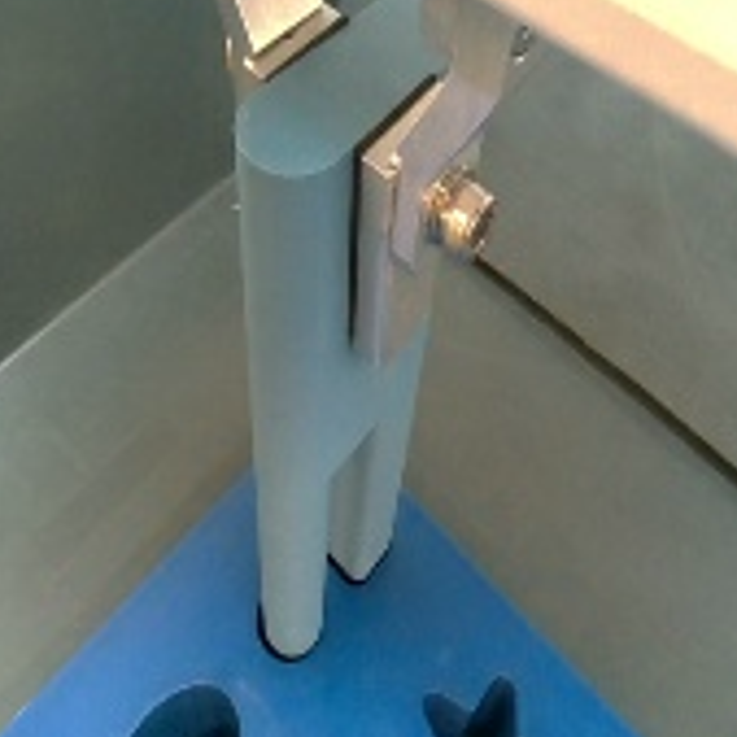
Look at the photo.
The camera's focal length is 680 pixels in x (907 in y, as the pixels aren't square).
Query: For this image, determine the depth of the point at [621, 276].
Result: 14 inches.
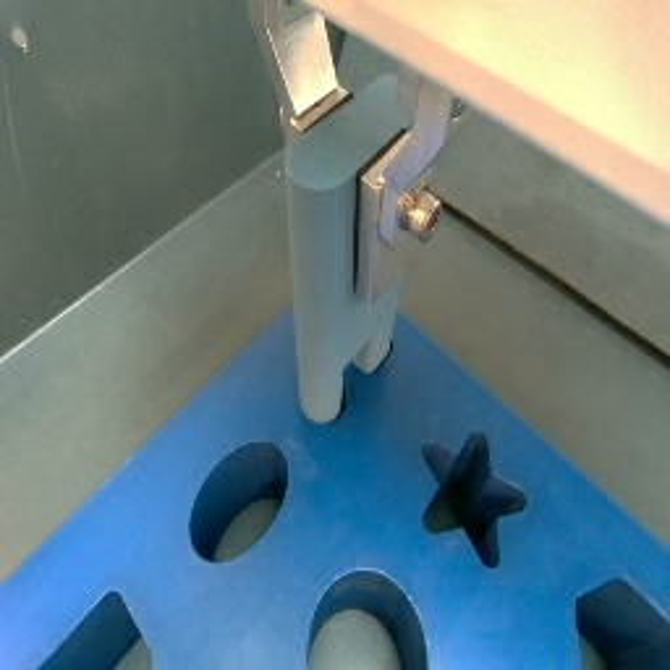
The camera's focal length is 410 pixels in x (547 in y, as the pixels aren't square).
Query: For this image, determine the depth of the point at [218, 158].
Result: 13 inches.
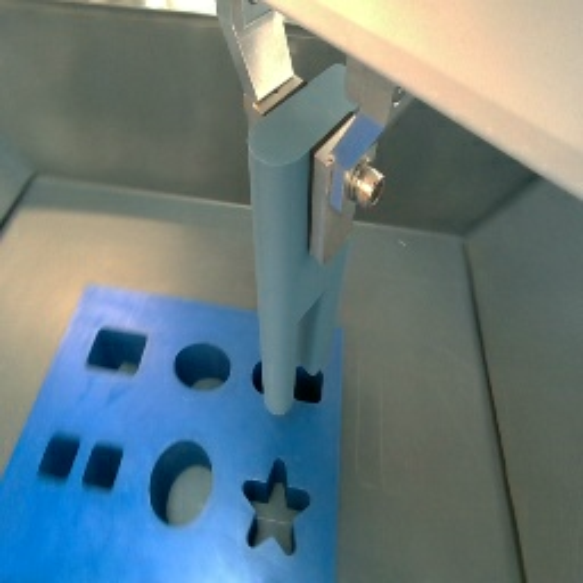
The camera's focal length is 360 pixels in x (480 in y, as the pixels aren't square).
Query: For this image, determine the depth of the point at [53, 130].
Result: 16 inches.
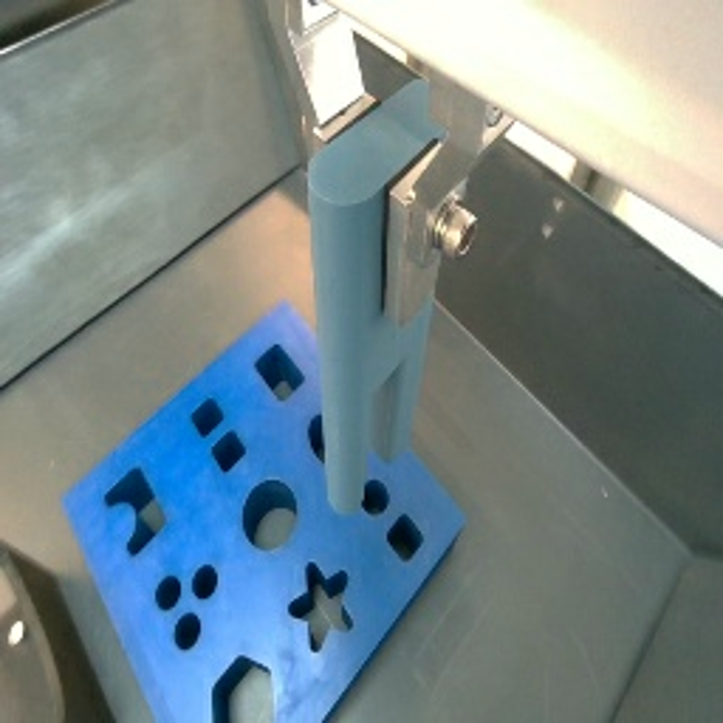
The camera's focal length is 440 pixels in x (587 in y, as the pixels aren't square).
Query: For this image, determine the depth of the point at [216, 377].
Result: 15 inches.
